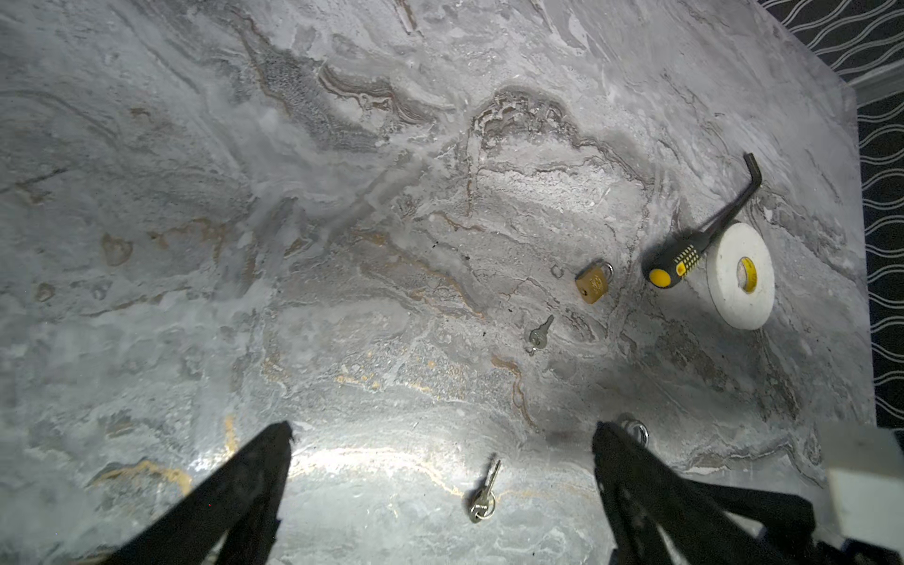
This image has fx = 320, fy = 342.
**Question:** Judged from the camera's view, is the sentence 'the brass padlock is not on the gripper's right' false or true?
**Answer:** false

**Question:** If the brass padlock were dragged vertically to the bottom of the photo, would the bottom-left quarter contain it?
**Answer:** no

